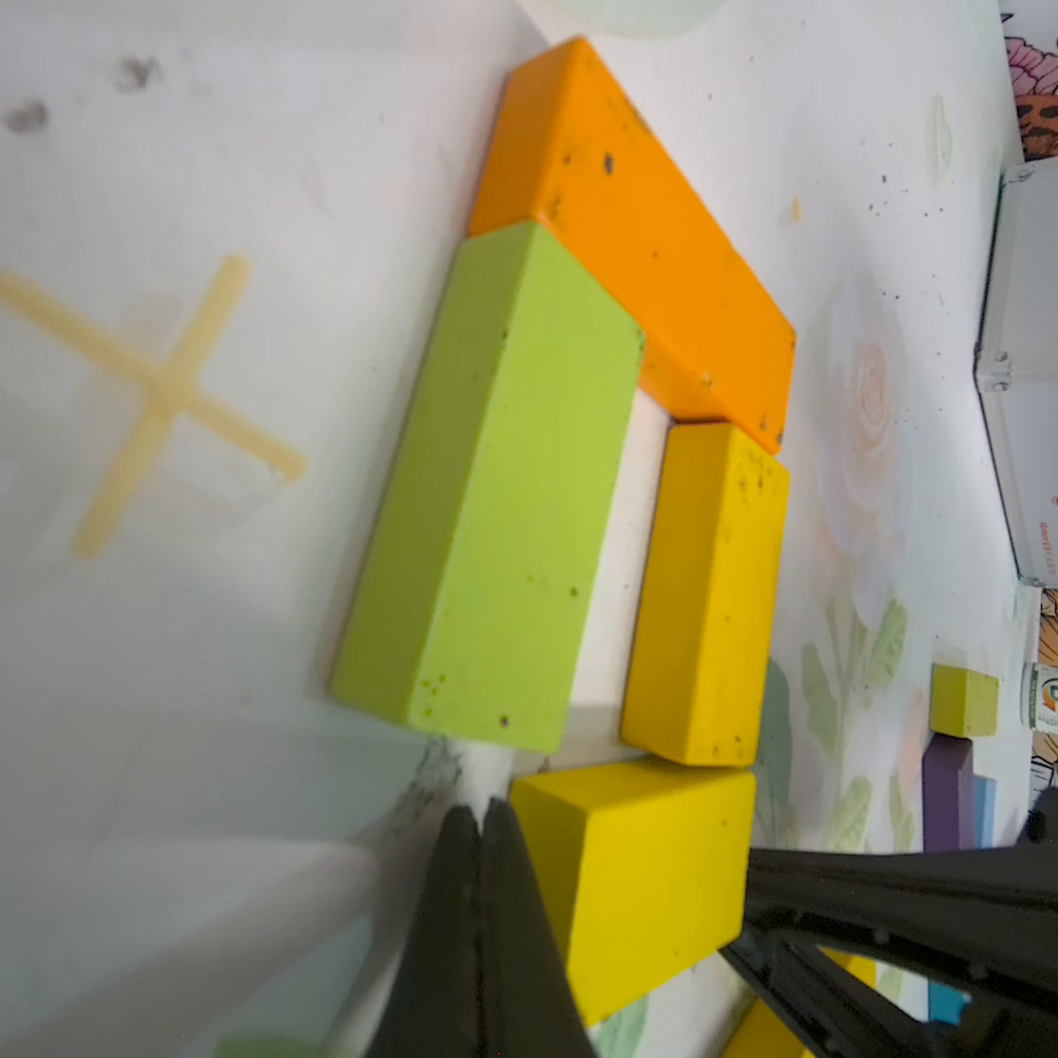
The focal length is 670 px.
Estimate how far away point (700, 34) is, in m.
0.144
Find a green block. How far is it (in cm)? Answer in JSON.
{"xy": [499, 488], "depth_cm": 8.3}
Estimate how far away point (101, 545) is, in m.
0.064
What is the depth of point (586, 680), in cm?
11.8
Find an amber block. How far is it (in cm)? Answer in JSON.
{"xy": [706, 591], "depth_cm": 12.2}
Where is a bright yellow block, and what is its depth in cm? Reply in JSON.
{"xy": [640, 874], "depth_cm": 10.4}
